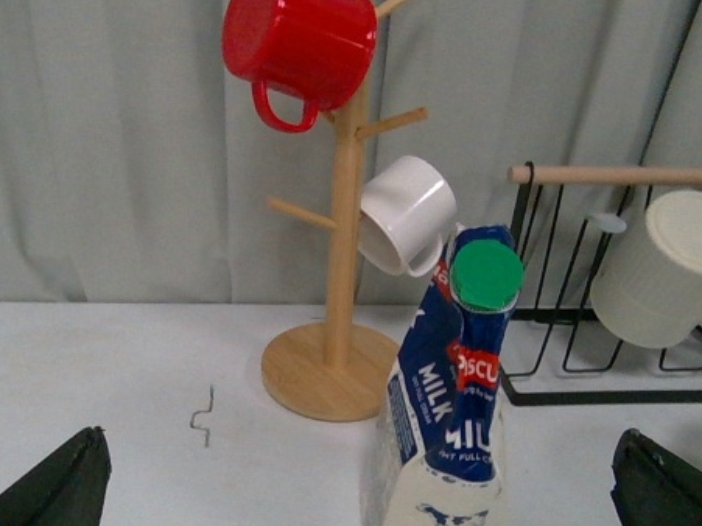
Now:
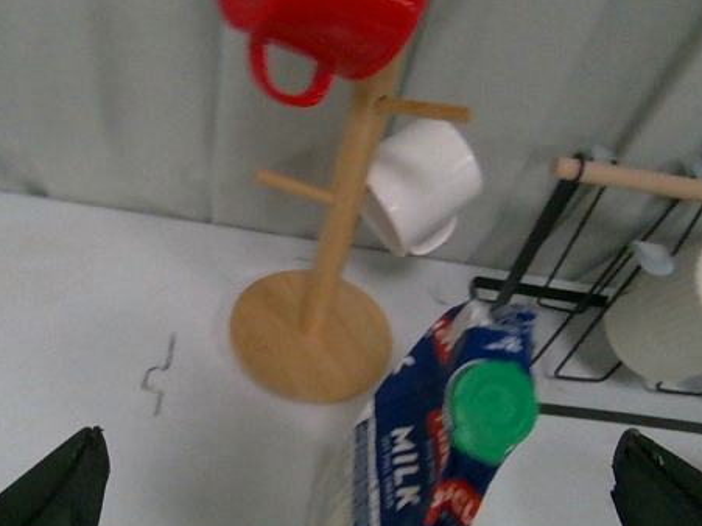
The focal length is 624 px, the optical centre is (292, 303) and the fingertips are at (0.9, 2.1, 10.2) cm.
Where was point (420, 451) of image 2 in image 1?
[444, 377]
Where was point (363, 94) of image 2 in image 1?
[344, 128]
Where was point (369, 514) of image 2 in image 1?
[413, 434]
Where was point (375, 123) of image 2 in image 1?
[358, 149]
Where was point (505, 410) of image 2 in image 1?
[495, 270]
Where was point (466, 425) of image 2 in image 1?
[468, 288]
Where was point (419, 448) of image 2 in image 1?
[444, 375]
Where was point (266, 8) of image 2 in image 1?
[262, 56]
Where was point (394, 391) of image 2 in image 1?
[414, 343]
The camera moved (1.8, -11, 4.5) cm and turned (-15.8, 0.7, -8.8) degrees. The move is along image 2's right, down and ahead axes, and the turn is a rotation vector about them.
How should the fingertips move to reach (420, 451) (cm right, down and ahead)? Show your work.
Same point in image 1: (444, 377)
Lens distortion: small
Without the rotation = (444, 377) rotated by (15.8, -0.7, 8.8) degrees = (436, 226)
Parallax in y = 226 - 451 = -225 px
Pixels from centre = 226 - 303 = -77 px
Depth = (focal length * move down - pixels from centre * move ahead) / parallax = (624 * (-11) - (-77) * 4.5) / (-225) = (-6864 - (-346.5)) / (-225) = -6517.5 / (-225) = 29.0 cm
Right of the camera = (x - centre x) * depth / focal length = (420 - 292) * 29.0 / 624 = 5.9 cm
Down from the camera = (y - centre y) * depth / focal length = (451 - 303) * 29.0 / 624 = 6.9 cm
Offset = (right, down, depth) - fingertips = (5.9, 6.9, 29.0) - (0.9, 2.1, 10.2) = (5.0, 4.8, 18.8) cm
Between the fingers? no
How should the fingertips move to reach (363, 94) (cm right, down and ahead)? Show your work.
Same point in image 1: (344, 128)
Lens distortion: small
Without the rotation = (344, 128) rotated by (15.8, -0.7, 8.8) degrees = (386, -66)
Parallax in y = -66 - 94 = -160 px
Pixels from centre = -66 - 303 = -369 px
Depth = (focal length * move down - pixels from centre * move ahead) / parallax = (624 * (-11) - (-369) * 4.5) / (-160) = (-6864 - (-1660.5)) / (-160) = -5203.5 / (-160) = 32.5 cm
Right of the camera = (x - centre x) * depth / focal length = (363 - 292) * 32.5 / 624 = 3.7 cm
Down from the camera = (y - centre y) * depth / focal length = (94 - 303) * 32.5 / 624 = -10.9 cm
Offset = (right, down, depth) - fingertips = (3.7, -10.9, 32.5) - (0.9, 2.1, 10.2) = (2.8, -13.0, 22.3) cm
Between the fingers? no
